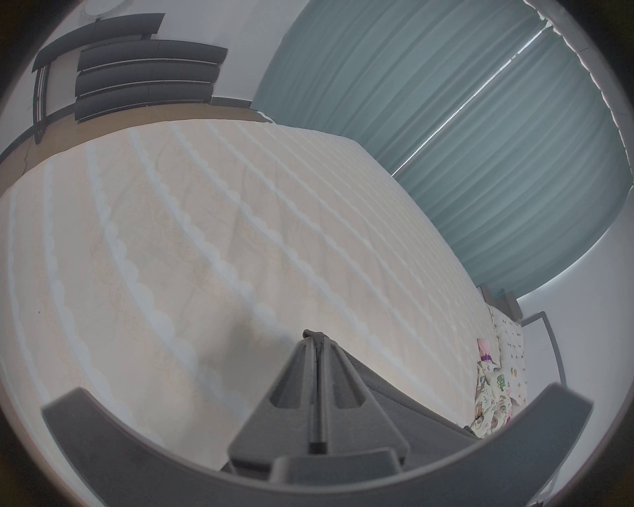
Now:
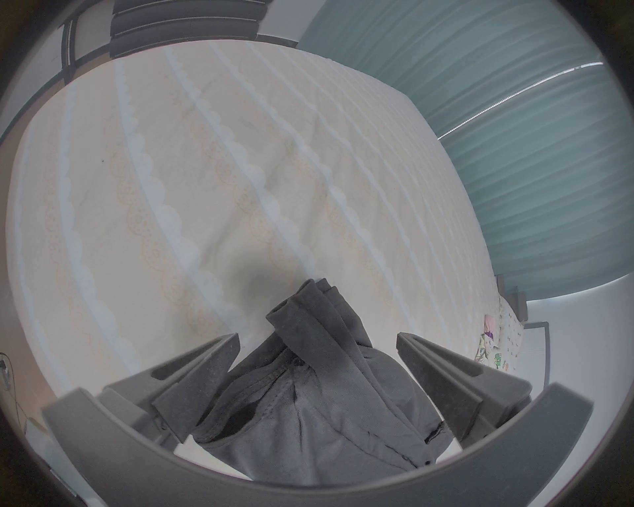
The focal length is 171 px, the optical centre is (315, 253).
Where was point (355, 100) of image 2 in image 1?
[292, 166]
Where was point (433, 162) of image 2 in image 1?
[389, 206]
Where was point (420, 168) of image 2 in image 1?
[374, 223]
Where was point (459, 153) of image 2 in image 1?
[416, 182]
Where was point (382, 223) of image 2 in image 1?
[328, 323]
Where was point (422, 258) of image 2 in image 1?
[386, 336]
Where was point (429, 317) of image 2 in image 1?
[406, 394]
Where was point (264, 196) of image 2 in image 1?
[176, 345]
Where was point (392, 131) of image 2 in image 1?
[337, 190]
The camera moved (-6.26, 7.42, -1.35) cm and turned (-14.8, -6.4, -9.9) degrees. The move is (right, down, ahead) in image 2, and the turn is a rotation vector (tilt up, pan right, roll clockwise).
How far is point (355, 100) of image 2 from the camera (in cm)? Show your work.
Same point in image 1: (292, 166)
Lens distortion: too large to triangulate
Depth ≈ 29.9 cm
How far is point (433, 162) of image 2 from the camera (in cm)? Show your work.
Same point in image 1: (389, 206)
Lens distortion: too large to triangulate
Depth ≈ 47.1 cm
